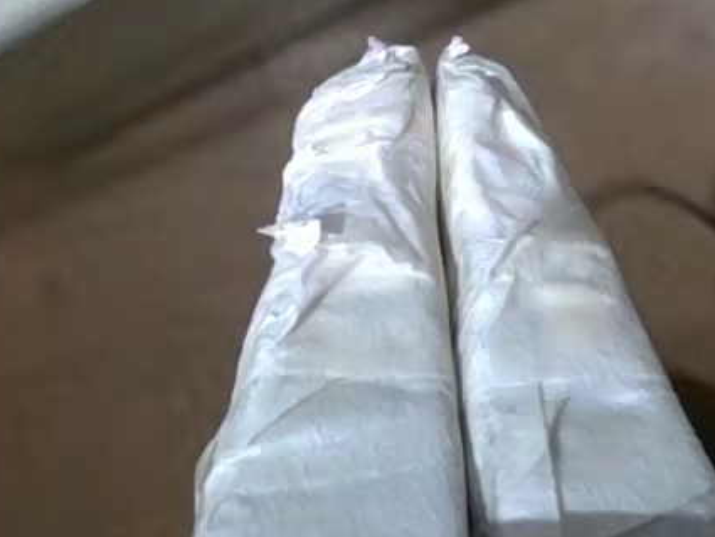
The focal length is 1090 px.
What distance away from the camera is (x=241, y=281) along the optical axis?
3.779ft

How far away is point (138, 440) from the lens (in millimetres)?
1266

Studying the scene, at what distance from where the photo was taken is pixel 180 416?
1234 mm

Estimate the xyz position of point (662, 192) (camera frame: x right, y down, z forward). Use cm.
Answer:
(26.5, -6.7, 94.7)

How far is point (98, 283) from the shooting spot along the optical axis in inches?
48.87

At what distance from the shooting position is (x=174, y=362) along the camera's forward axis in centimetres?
121.9

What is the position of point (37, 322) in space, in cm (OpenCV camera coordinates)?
(-37.8, 6.3, 129.3)

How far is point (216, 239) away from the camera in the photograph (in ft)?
3.803

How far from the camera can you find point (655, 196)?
95.1cm

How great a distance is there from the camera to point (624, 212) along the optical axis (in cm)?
96.3

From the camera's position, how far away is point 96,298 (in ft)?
4.089
